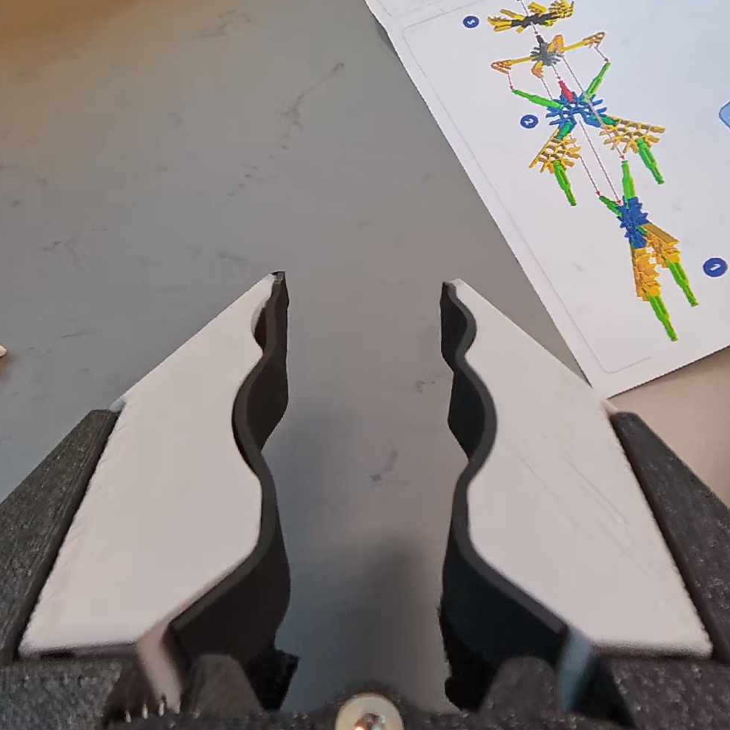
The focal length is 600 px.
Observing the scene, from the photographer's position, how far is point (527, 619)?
67 mm

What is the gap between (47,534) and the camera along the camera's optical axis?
75 mm

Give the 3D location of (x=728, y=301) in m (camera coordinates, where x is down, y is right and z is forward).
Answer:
(-0.021, 0.116, 0.189)

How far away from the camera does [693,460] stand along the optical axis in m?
0.181

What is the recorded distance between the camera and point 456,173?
0.227 metres

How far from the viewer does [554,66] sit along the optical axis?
0.786 ft

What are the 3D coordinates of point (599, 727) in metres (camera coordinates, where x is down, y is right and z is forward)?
(0.031, 0.021, 0.053)

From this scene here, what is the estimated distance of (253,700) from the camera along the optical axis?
0.059m

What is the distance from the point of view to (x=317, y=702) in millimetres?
151

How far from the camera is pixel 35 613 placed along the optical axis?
0.066m

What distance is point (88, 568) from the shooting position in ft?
0.234
